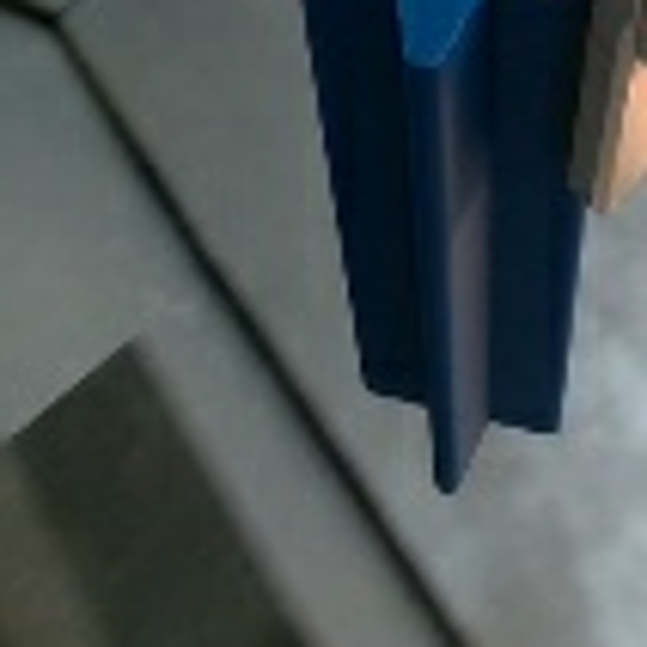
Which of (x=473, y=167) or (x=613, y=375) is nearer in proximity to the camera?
(x=473, y=167)

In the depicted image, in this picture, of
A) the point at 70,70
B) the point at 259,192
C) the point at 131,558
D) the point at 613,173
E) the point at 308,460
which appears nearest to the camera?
the point at 613,173

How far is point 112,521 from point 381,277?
5.30 inches

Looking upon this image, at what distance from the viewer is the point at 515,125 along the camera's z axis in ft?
0.41

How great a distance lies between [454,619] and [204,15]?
11.01 inches

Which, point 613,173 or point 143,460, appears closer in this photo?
point 613,173

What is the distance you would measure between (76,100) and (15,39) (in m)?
0.04

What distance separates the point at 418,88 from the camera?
112 millimetres

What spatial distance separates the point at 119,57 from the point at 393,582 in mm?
256

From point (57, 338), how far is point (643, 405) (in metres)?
0.23

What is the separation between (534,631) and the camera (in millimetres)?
348

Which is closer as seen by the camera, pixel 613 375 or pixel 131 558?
pixel 131 558

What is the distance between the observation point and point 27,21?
50.8 cm

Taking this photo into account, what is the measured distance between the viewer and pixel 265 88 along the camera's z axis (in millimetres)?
482

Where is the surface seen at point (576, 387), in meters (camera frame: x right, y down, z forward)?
(0.106, 0.020, 0.393)

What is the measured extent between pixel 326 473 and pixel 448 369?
254mm

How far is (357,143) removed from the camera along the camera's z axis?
0.435 feet

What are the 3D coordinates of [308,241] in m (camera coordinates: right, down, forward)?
(-0.006, -0.028, 0.435)

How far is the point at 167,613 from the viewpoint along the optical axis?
9.59 inches

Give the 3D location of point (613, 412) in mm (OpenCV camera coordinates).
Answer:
(119, 27, 387)

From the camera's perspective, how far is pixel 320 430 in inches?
15.56

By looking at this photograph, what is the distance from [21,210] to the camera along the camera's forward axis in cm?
37.4

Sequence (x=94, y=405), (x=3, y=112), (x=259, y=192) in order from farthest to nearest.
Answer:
(x=259, y=192) → (x=3, y=112) → (x=94, y=405)
